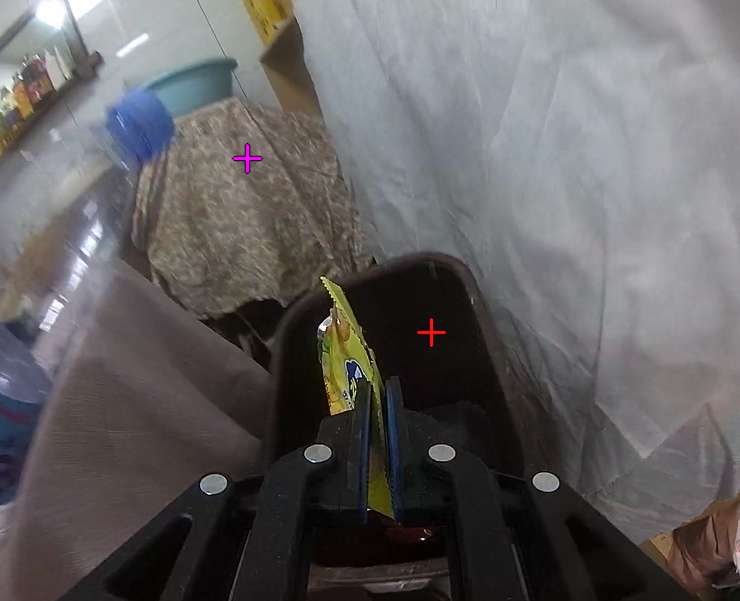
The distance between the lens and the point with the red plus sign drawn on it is 38.2 centimeters.
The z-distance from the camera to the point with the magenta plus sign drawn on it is 67.5 centimeters.
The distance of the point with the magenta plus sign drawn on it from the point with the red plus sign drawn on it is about 57.5 centimeters.
